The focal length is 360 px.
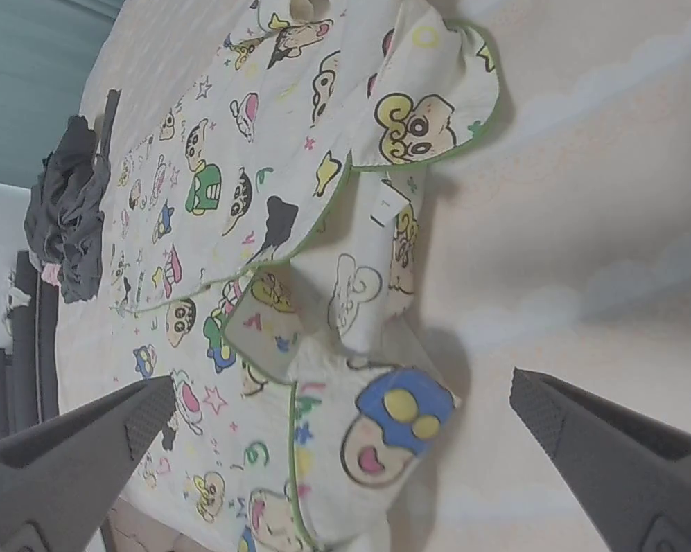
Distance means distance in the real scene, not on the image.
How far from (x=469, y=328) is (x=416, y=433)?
0.048 m

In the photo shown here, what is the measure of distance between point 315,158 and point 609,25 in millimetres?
151

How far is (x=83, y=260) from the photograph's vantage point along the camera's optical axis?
0.552m

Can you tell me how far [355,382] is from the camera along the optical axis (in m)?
0.144

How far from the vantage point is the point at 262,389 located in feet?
0.765

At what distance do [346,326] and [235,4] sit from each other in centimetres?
37.1

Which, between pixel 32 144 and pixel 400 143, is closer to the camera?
pixel 400 143

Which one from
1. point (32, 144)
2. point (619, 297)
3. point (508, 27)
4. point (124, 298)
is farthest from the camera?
point (32, 144)

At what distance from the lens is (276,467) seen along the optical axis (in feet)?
0.708

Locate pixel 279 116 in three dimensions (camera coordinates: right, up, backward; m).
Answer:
(-0.044, 0.105, -0.220)

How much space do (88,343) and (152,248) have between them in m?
0.381

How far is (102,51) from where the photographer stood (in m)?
0.985

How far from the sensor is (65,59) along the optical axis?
1227 mm

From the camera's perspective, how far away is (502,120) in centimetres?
14.0

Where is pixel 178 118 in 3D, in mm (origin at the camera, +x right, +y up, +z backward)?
(-186, 169, -345)

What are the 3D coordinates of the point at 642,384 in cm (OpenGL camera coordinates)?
(10.2, -4.2, -10.4)

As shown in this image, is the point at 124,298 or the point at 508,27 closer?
the point at 508,27

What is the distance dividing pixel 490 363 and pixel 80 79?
2131 mm

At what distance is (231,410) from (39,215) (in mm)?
734

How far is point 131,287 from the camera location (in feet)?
1.348

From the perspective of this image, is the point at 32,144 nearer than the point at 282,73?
No

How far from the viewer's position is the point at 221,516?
26.4 centimetres

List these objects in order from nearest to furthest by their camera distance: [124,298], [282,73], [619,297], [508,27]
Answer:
1. [619,297]
2. [508,27]
3. [282,73]
4. [124,298]
